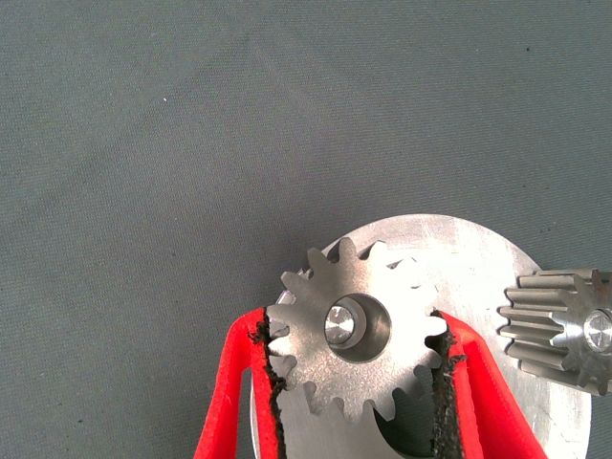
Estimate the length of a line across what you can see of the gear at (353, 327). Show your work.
Actual size ~ 3.8 cm
Endpoints: (291, 272), (417, 384)
Apparent size = sqrt((417 - 291)**2 + (384 - 272)**2) = 169 px
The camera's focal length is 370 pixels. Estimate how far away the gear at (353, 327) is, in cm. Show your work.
Depth = focal length * actual size / apparent size = 370 * 3.8 / 169 = 8.3 cm
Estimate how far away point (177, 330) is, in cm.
12.9
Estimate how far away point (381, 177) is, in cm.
15.2
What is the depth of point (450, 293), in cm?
14.0
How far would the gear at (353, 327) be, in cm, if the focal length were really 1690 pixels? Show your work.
Depth = focal length * actual size / apparent size = 1690 * 3.8 / 169 = 38.0 cm
